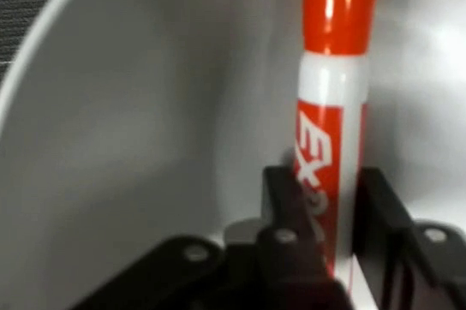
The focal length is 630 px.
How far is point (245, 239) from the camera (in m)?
0.147
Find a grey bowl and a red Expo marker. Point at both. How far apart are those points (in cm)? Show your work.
Grey bowl: pixel (107, 131), depth ~ 13.4 cm
Red Expo marker: pixel (334, 83), depth ~ 14.6 cm
Difference in the image plane ~ 5.2 cm
Depth difference = 14.6 - 13.4 = 1.2 cm
Distance = sqrt(difference in the image plane**2 + depth difference**2) = sqrt(5.2**2 + 1.2**2) = 5.3 cm
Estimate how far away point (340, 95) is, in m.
0.147
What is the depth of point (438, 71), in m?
0.169
